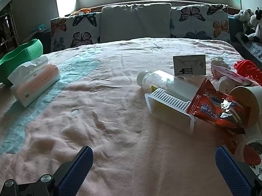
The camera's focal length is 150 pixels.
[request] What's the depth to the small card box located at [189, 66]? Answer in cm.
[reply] 28.3 centimeters
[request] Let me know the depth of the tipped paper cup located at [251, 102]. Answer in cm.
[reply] 21.5 centimeters
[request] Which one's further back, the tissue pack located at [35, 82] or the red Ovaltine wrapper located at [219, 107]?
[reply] The tissue pack
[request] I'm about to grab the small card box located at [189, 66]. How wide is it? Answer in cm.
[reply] 4.0 centimeters
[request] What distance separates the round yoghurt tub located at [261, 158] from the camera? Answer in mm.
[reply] 175 millimeters
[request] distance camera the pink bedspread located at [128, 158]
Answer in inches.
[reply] 8.3 inches
